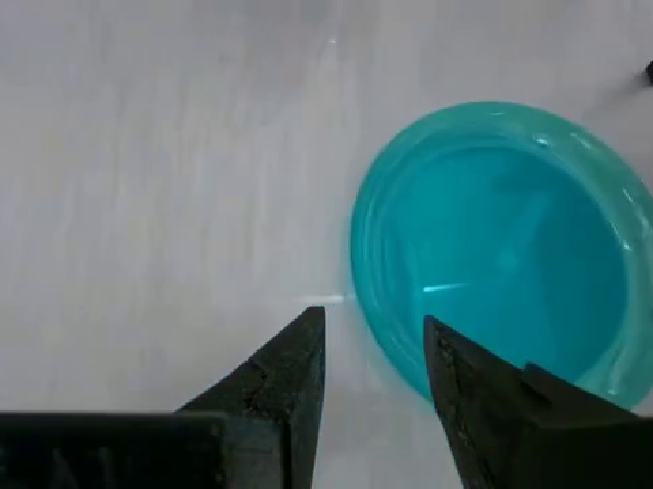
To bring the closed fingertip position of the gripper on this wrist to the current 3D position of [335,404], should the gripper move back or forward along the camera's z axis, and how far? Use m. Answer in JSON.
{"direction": "forward", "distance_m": 0.079}

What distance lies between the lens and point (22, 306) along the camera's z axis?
18.9cm

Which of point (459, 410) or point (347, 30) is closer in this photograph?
point (459, 410)

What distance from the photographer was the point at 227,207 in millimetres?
210

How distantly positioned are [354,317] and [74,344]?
121mm

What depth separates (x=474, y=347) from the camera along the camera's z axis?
81 mm

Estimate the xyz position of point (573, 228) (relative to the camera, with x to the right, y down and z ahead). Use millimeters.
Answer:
(122, -8, 217)

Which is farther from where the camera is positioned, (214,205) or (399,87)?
(399,87)

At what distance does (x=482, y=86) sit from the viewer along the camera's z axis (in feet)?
0.800

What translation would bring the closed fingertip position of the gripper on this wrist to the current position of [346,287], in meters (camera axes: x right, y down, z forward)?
(-0.001, 0.001, 0.095)

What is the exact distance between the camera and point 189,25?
0.238m

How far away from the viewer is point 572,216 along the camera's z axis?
0.219 m

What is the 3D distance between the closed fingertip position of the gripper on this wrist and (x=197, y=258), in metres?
0.116

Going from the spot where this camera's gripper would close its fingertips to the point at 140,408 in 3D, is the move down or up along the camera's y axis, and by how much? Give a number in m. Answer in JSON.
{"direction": "down", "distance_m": 0.049}

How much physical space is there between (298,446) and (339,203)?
0.155m

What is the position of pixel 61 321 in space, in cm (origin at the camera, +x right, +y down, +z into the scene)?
(-11.4, 3.3, 18.8)

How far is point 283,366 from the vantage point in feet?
0.242

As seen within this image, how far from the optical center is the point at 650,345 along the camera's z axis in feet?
0.657

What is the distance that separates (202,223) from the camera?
207 mm

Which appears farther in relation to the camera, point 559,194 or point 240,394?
point 559,194

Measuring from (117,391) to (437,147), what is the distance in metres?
0.187

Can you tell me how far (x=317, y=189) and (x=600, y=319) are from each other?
148 mm

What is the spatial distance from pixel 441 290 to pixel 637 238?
0.102m

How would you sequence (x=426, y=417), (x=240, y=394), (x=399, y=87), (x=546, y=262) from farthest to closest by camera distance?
1. (x=399, y=87)
2. (x=546, y=262)
3. (x=426, y=417)
4. (x=240, y=394)

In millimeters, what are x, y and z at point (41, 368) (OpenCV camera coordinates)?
(-119, 52, 182)

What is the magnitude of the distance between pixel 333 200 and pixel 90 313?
0.121m

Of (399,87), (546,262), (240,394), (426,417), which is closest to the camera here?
(240,394)
